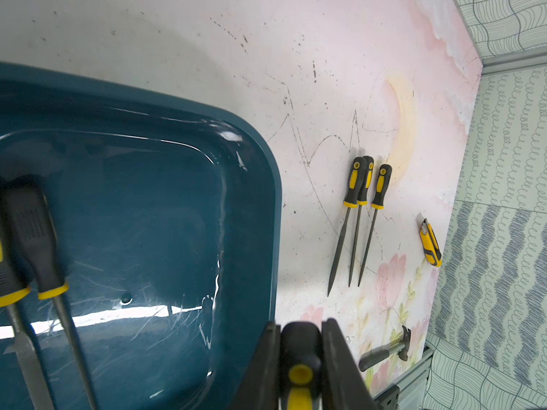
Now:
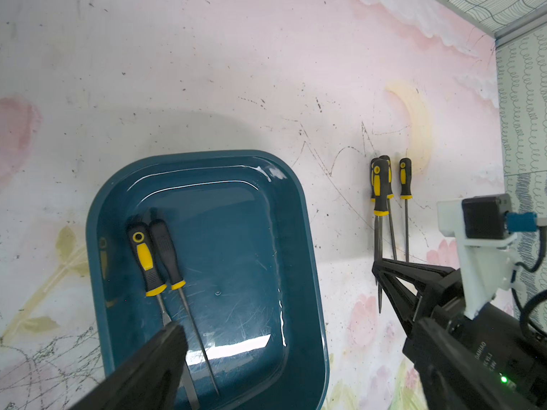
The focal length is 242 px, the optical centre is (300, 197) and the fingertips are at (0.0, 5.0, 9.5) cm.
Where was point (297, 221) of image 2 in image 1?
[263, 221]
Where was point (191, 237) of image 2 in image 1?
[91, 215]
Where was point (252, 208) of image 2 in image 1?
[201, 188]
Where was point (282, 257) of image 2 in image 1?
[230, 260]
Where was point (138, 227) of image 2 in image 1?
out of view
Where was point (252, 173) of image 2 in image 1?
[211, 141]
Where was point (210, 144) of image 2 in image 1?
[150, 77]
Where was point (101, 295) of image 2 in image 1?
out of view
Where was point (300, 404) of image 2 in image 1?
out of view
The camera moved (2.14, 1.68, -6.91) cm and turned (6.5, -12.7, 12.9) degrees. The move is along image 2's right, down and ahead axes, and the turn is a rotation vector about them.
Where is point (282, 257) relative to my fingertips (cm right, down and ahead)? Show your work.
Match in image 1: (230, 260)
Lens distortion: small
Corrected for the turn = (230, 260) rotated by (-6.5, 12.7, -12.9) degrees = (302, 296)
Disparity in y = 296 - 257 = 39 px
Pixels from centre = 296 - 197 = 99 px
Depth = (focal length × move down - pixels from centre × move ahead) / disparity = (242 × 1.68 - 99 × (-6.91)) / 39 = (406.56 - (-684.09)) / 39 = 1090.65 / 39 = 28.0 cm
Right of the camera ≈ -2.1 cm
Down from the camera ≈ 6.4 cm
From the fingertips = (right, down, depth) - fingertips = (-2.1, 6.4, 28.0) - (0.0, 5.0, 9.5) = (-2.1, 1.4, 18.5) cm
Between the fingers? no
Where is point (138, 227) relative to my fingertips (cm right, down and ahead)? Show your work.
Match in image 1: out of view, so can't triangulate
Depth by eye ≈ 20.9 cm
Right of the camera ≈ -14.0 cm
Down from the camera ≈ 2.4 cm
From the fingertips = (right, down, depth) - fingertips = (-14.0, 2.4, 20.9) - (0.0, 5.0, 9.5) = (-14.0, -2.6, 11.4) cm
Between the fingers? no
